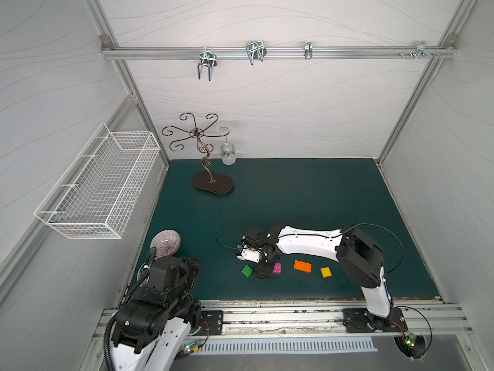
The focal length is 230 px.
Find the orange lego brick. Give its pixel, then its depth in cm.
(305, 267), 86.4 cm
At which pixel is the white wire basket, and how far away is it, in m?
(99, 194), 0.697 m
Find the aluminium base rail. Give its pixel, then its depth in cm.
(323, 319), 76.4 cm
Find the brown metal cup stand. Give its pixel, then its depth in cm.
(217, 182), 112.2 cm
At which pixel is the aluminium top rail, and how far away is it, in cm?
(110, 52), 78.3 cm
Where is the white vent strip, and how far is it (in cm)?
(241, 345), 71.3 cm
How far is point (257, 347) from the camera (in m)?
0.71
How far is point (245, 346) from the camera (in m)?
0.71
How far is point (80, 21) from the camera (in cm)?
68.7
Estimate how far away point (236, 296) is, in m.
0.81
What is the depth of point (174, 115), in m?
1.01
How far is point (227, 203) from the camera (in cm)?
107.3
